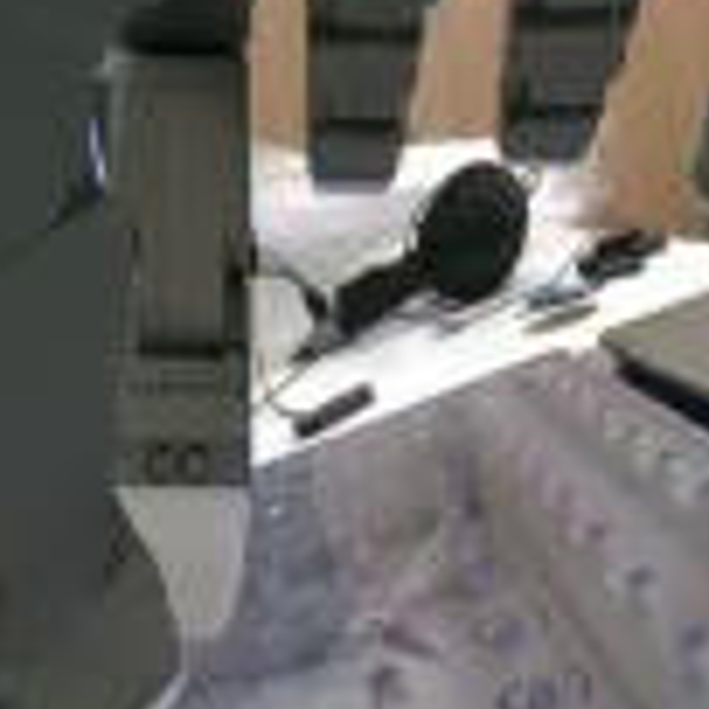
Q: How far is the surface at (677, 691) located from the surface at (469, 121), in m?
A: 2.491 m.
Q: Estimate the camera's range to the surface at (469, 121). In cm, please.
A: 257.0 cm.
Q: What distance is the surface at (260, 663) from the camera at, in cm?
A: 19.9 cm.
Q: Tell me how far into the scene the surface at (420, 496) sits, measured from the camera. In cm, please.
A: 26.2 cm.
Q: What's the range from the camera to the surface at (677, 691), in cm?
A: 14.1 cm.
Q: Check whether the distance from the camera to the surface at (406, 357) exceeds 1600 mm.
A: No.
